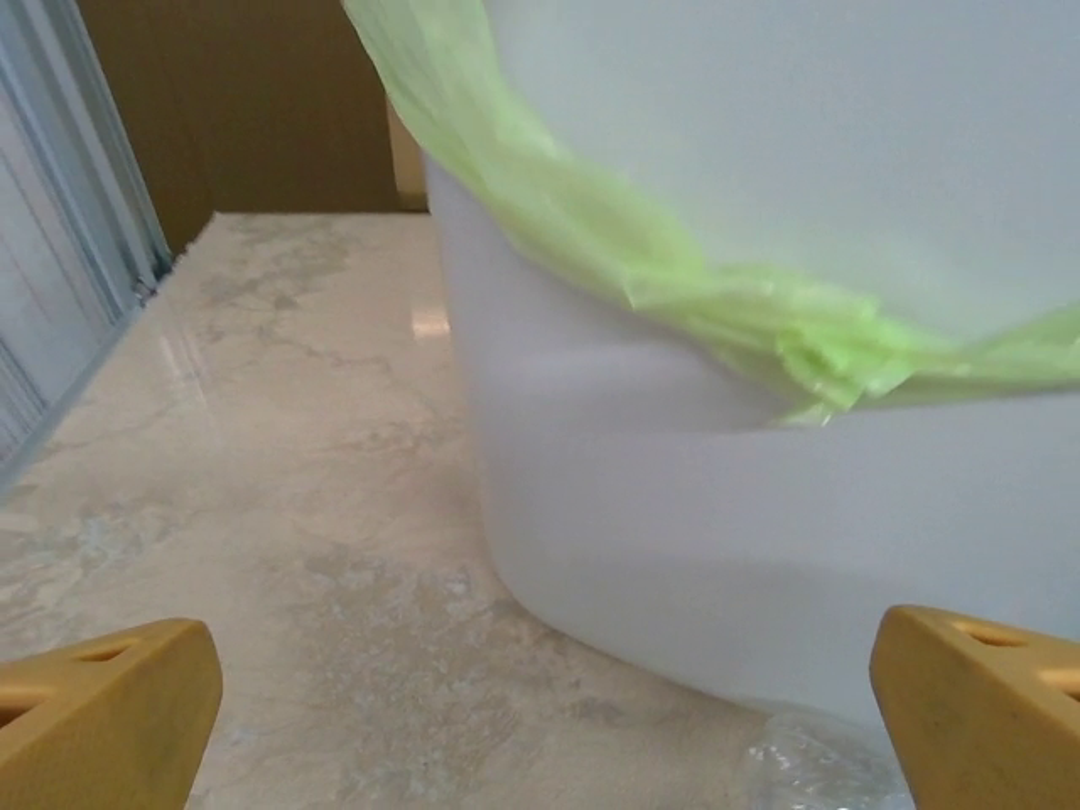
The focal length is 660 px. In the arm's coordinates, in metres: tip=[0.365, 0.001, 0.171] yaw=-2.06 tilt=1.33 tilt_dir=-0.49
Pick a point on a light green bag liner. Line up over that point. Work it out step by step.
Light green bag liner: pixel (819, 341)
Going straight down, the gripper lands: below the image
Offset right in the image ≈ 0.046 m
Offset up in the image ≈ 0.041 m
Image right, in the arm's axes = (cos(yaw), sin(yaw)) = (cos(-2.06), sin(-2.06)) = (-0.470, -0.883)
Image up, in the arm's axes = (-sin(yaw), cos(yaw)) = (0.883, -0.470)
Move = offset right · image right + offset up · image up = 0.046 · (-0.470, -0.883) + 0.041 · (0.883, -0.470) = (0.015, -0.060) m
Goal = tip + move = (0.365, 0.001) + (0.015, -0.060) = (0.380, -0.059) m
Length of the move = √(0.015² + (-0.060)²) = 0.062 m
Lined up already (within 0.02 m)? 0.062 ≥ 0.02, so no
